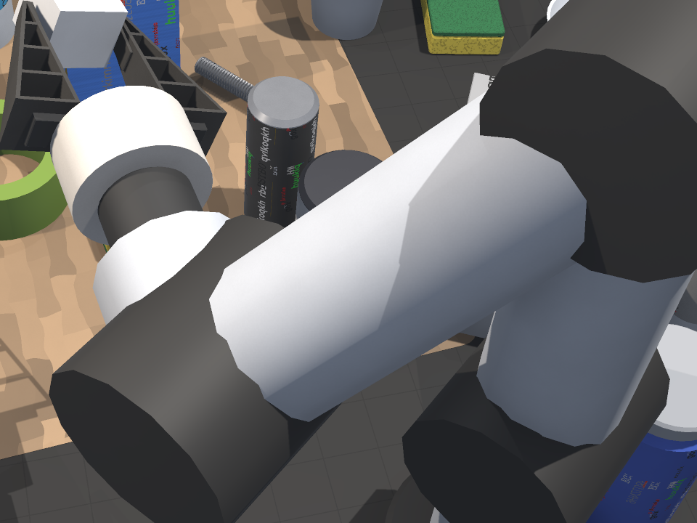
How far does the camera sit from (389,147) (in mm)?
1081

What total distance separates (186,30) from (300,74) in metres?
0.12

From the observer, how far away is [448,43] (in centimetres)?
114.8

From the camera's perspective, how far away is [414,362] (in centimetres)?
94.9

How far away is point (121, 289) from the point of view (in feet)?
1.94

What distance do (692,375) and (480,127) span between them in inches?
13.84

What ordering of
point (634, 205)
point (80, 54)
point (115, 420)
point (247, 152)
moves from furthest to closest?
point (247, 152) → point (80, 54) → point (115, 420) → point (634, 205)

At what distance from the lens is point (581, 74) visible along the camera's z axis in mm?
446

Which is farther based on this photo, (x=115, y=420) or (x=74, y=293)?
(x=74, y=293)

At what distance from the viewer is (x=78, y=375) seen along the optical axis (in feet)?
1.78

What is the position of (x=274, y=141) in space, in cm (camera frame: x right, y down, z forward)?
(-5.5, -8.8, 91.8)

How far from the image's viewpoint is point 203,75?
1.10 meters

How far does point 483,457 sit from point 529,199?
20.6 centimetres

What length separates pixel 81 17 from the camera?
715 millimetres

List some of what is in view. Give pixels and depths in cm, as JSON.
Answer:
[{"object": "can", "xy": [278, 146], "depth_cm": 92.2}]

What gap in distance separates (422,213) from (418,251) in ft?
0.05

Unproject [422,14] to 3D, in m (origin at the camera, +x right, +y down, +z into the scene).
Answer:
(0.071, -0.235, 1.188)

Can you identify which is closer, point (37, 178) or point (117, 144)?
point (117, 144)
